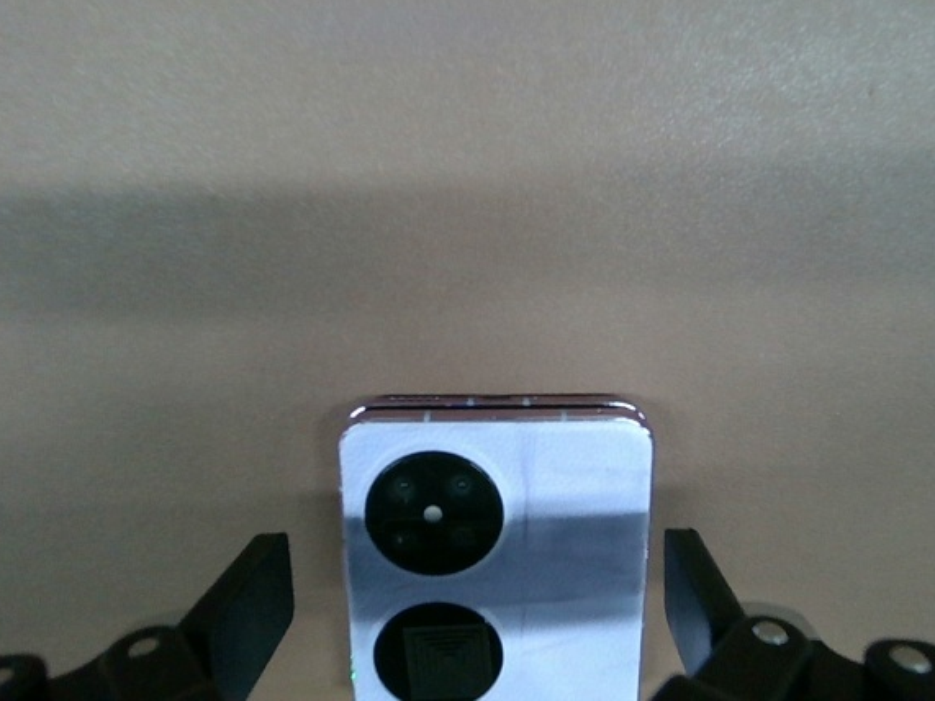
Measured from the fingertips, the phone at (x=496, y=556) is 1.8 centimetres away.
